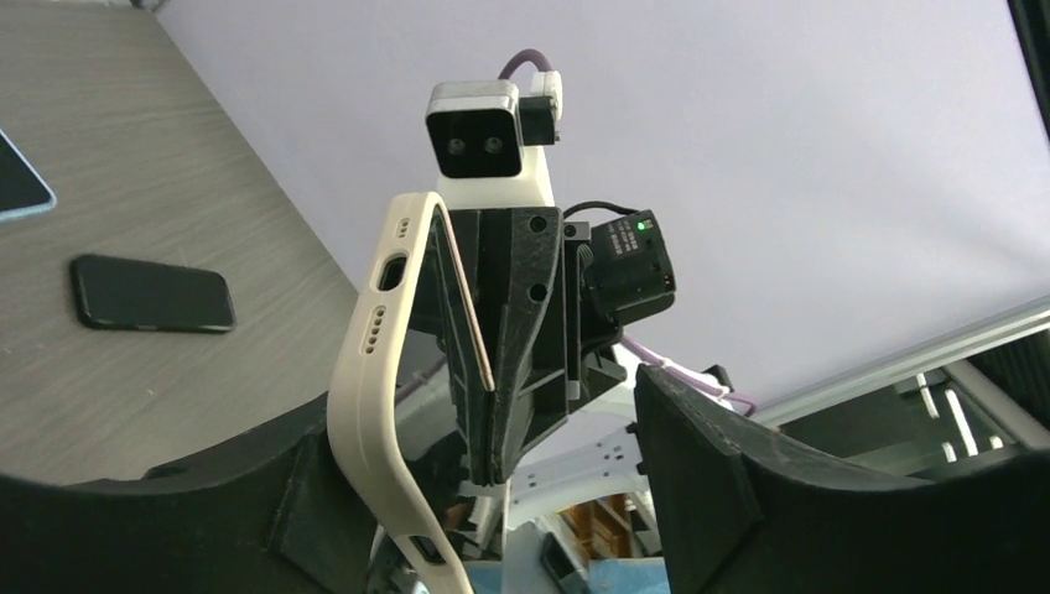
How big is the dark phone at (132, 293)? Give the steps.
Real size: about 14.8 cm
Edge pixels: (75, 291), (229, 297)
Size in pixels = sqrt((229 - 75)^2 + (297 - 291)^2) = 154 px
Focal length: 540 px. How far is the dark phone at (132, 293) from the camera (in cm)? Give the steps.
Distance = focal length * real size / size in pixels = 540 * 14.8 / 154 = 51.9 cm
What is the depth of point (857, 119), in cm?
70.2
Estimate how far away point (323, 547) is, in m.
0.089
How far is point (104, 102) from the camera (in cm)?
60.1
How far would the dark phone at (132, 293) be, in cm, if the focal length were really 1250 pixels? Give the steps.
Distance = focal length * real size / size in pixels = 1250 * 14.8 / 154 = 120.1 cm
